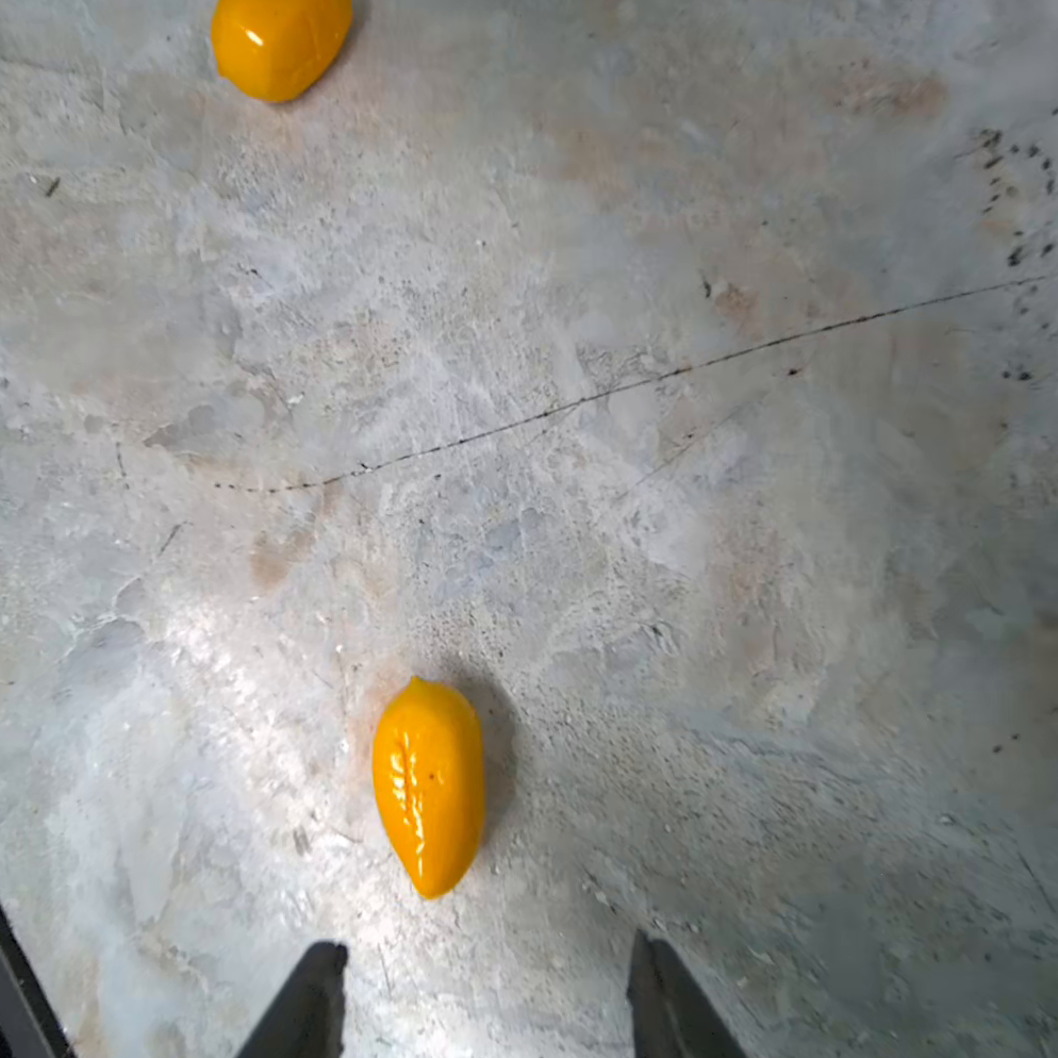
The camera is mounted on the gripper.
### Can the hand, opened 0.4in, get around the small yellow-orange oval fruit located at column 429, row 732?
No.

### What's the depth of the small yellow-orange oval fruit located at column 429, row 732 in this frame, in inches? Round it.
6in.

